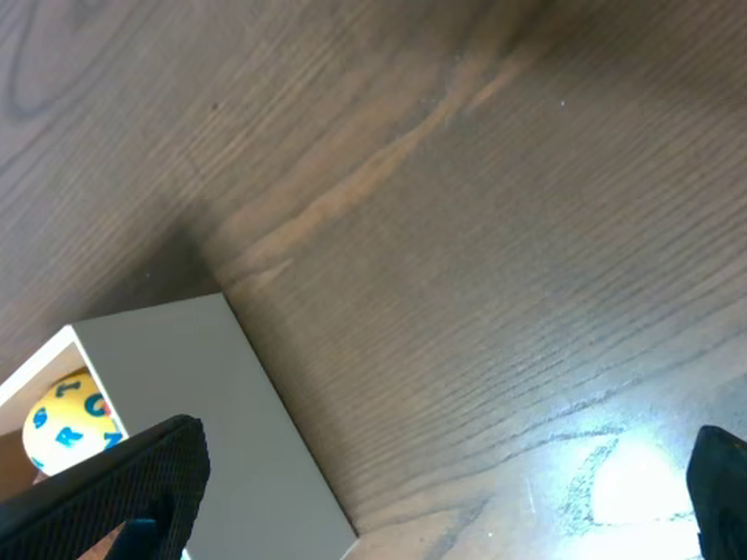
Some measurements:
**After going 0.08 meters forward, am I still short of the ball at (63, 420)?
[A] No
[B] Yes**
[B]

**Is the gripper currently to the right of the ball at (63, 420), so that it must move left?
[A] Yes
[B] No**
[A]

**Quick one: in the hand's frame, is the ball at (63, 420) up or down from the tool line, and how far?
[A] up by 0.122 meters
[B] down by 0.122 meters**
[B]

